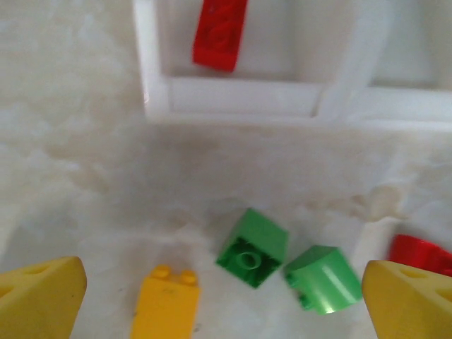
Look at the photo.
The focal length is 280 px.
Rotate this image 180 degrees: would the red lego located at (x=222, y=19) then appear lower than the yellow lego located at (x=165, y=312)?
yes
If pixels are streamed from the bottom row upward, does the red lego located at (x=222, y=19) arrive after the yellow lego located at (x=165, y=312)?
yes
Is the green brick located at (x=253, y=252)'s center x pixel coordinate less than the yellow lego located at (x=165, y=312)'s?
no
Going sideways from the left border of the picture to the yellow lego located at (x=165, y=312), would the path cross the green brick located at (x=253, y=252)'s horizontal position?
no
